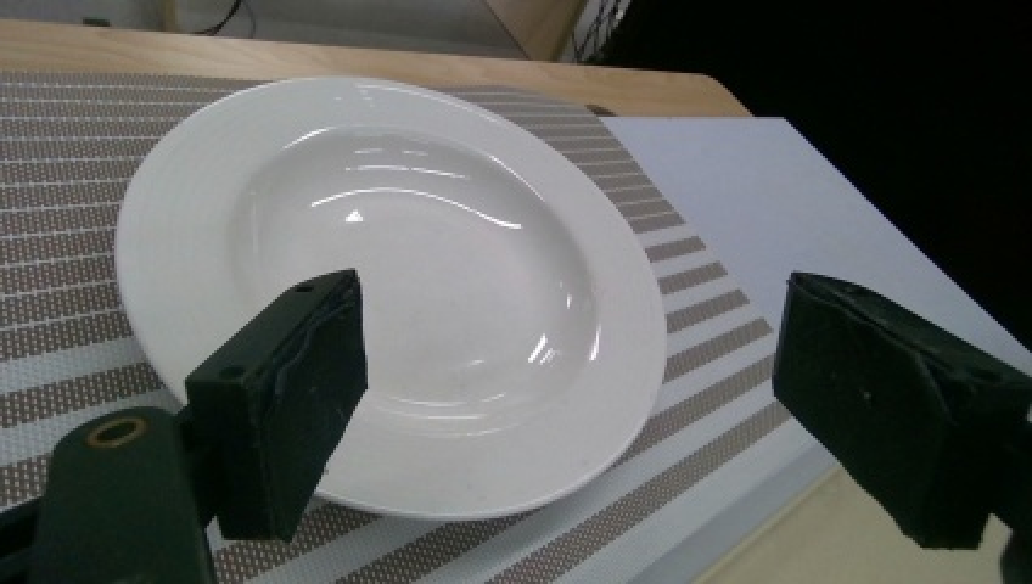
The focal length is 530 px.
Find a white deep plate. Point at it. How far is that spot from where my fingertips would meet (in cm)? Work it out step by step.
Where the fingertips would meet: at (563, 301), depth ≈ 11.2 cm
White deep plate: at (324, 176), depth ≈ 23.7 cm
Ahead = object depth − fingertip depth = 23.7 − 11.2 = 12.5 cm
Right of the fingertips ≈ -9.6 cm
Down from the fingertips ≈ -5.4 cm
Straight-line distance = √(ahead² + right² + down²) = √(12.5² + (-9.6)² + (-5.4)²) = 16.7 cm
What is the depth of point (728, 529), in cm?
22.6
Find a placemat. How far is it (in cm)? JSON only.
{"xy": [83, 122], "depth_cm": 22.8}
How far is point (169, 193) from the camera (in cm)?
18.2
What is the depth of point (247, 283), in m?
0.188
